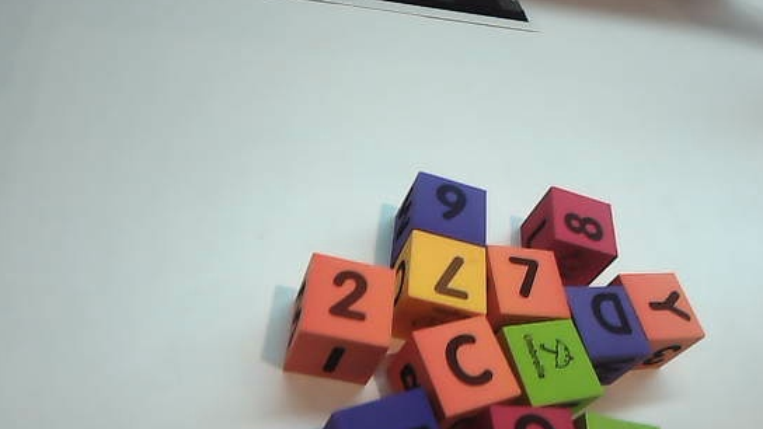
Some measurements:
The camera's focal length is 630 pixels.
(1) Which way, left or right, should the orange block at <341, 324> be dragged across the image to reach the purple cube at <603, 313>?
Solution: right
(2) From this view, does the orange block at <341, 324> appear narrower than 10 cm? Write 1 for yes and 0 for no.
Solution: 1
